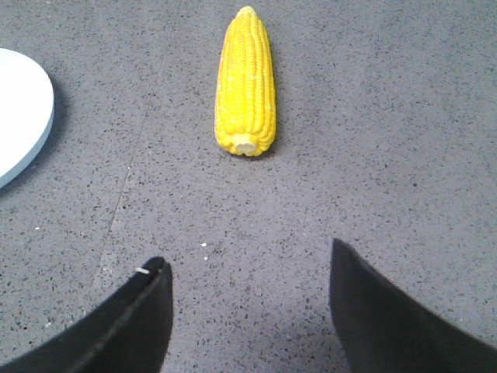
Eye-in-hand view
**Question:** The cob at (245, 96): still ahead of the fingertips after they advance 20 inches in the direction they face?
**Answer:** No

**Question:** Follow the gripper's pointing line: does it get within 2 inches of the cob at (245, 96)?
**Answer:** Yes

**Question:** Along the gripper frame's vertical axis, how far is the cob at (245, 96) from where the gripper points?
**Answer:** Up 0.9 inches

